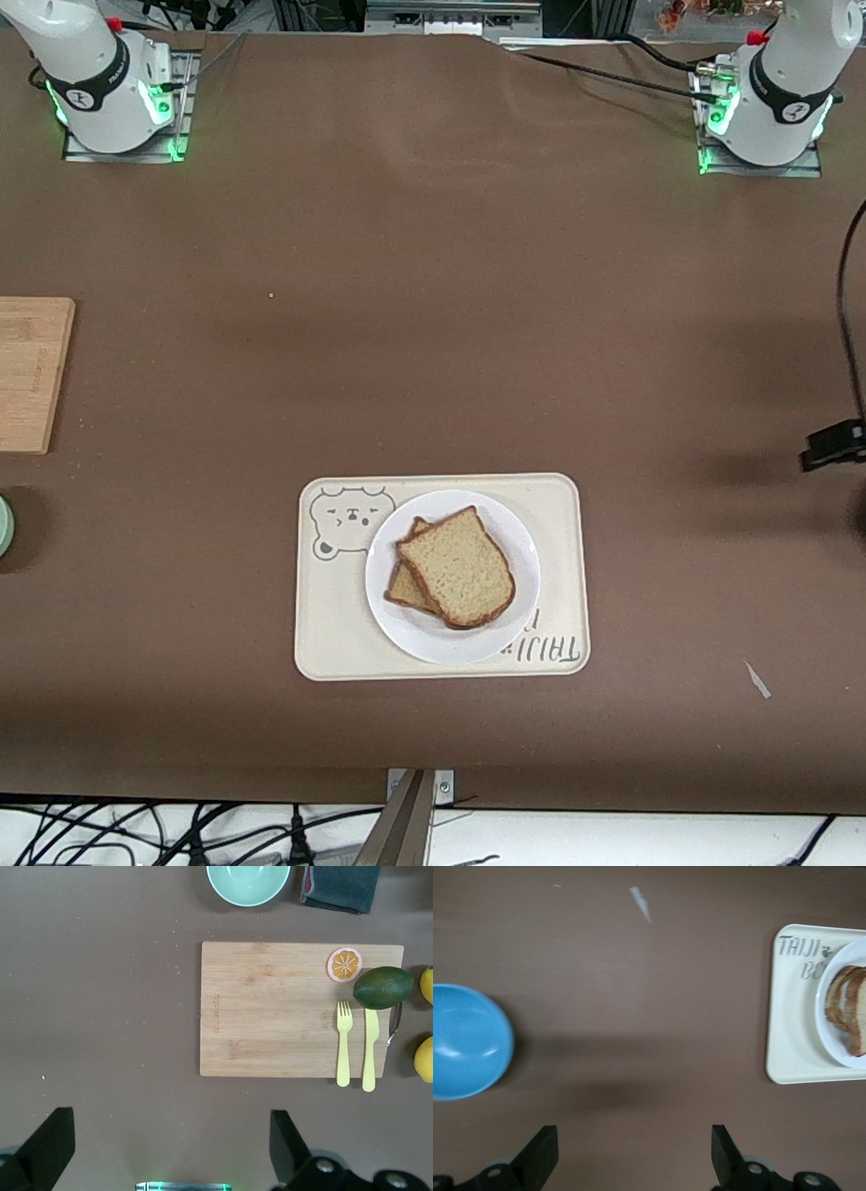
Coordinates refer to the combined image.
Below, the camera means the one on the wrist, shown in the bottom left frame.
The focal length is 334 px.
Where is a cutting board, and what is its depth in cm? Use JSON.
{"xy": [281, 1008], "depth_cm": 56.0}
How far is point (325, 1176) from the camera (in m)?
0.099
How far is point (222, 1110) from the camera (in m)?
0.627
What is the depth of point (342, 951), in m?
0.532
